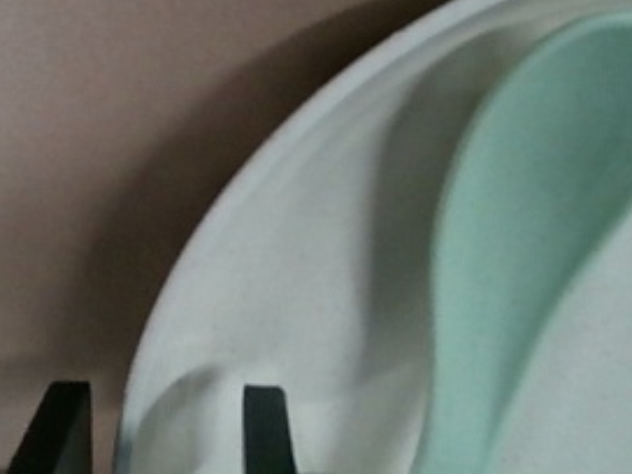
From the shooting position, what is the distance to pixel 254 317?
0.172 m

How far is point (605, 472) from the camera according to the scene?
0.208 m

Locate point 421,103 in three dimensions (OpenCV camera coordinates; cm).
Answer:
(1.9, -2.4, 16.1)

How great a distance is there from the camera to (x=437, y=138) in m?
0.166

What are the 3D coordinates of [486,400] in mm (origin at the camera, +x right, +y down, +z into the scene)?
(31, 30, 177)

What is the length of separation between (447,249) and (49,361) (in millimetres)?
77

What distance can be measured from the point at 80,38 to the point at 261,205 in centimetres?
4.3

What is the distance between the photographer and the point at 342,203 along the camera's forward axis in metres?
0.168

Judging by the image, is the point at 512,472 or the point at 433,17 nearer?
the point at 433,17

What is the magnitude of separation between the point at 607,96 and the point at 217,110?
0.066 metres

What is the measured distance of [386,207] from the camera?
0.171 metres

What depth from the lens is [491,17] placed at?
15.1cm

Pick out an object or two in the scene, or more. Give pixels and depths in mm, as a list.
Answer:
- plate [282,286]: 172 mm

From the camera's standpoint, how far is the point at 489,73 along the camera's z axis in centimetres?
16.0

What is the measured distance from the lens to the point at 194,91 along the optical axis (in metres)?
0.155

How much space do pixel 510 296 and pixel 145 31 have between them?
3.18 inches

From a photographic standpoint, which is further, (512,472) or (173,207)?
(512,472)

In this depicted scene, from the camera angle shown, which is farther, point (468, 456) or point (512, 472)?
point (512, 472)
